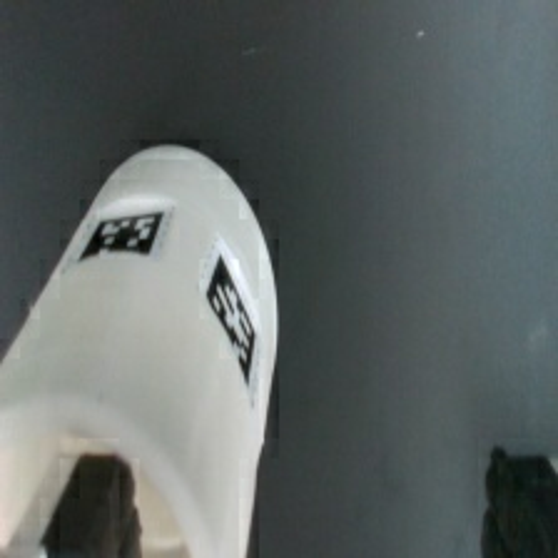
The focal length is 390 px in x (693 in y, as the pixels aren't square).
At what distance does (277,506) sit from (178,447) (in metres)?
0.117

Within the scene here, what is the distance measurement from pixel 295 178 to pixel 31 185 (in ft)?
0.360

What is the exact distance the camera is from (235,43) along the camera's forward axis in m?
0.159

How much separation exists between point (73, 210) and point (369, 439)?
0.145 meters

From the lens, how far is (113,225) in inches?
4.61

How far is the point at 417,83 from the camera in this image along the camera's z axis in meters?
0.165

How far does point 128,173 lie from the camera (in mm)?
143

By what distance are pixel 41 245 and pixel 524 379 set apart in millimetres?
222

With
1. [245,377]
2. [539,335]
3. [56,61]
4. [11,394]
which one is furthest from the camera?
[539,335]

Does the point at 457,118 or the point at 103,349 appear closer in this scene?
the point at 103,349

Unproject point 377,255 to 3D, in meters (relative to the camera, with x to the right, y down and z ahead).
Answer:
(0.042, -0.005, 0.176)

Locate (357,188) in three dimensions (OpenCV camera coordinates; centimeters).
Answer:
(3.2, -2.1, 17.1)

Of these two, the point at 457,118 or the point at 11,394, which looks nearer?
the point at 11,394

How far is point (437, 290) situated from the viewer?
0.590 feet

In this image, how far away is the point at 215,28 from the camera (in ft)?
0.516

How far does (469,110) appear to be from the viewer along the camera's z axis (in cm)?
16.8

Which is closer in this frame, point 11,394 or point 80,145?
point 11,394

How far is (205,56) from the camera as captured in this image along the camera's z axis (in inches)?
6.26

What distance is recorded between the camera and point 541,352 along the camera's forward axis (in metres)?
0.187

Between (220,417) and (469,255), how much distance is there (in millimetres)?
130

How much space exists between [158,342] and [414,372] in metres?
0.131

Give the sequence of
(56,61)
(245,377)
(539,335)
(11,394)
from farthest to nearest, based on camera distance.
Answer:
(539,335)
(56,61)
(245,377)
(11,394)

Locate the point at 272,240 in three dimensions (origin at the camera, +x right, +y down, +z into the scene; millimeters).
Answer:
(-5, -8, 173)
